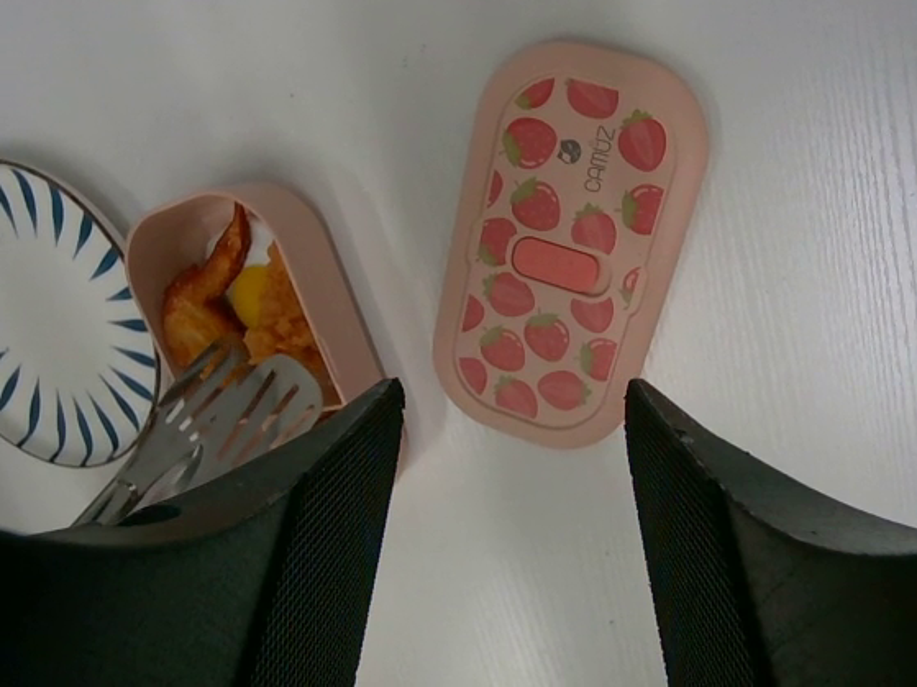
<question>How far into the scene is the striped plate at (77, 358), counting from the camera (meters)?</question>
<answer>0.409 m</answer>
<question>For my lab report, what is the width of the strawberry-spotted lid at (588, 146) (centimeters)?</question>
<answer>10.2 cm</answer>
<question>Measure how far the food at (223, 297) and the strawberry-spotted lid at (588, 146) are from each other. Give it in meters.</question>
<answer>0.213 m</answer>
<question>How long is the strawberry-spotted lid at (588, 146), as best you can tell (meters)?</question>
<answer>0.187 m</answer>
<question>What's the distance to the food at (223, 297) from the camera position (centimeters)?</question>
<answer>34.7 cm</answer>
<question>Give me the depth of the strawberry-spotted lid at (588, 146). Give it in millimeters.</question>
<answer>275 mm</answer>
